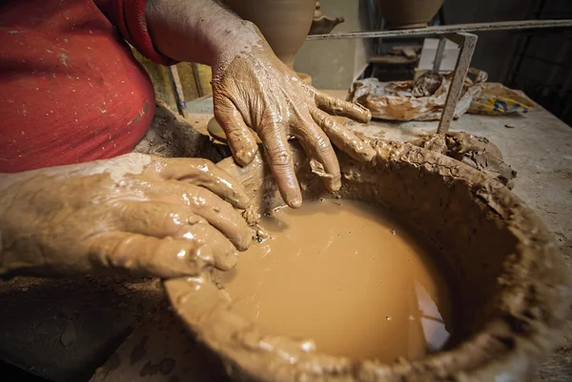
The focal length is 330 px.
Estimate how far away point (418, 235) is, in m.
0.36
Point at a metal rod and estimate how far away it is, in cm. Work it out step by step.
Location: (457, 77)
Opposite edges: (443, 133), (468, 33)
Size in the image = sqrt((468 - 443)**2 + (133 - 33)**2) = 103 px
True size ~ 17.0 cm
Distance from the camera = focal length * true size / size in the image = 330 * 17.0 / 103 = 54.5 cm
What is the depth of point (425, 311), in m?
0.29
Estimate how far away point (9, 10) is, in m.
0.30
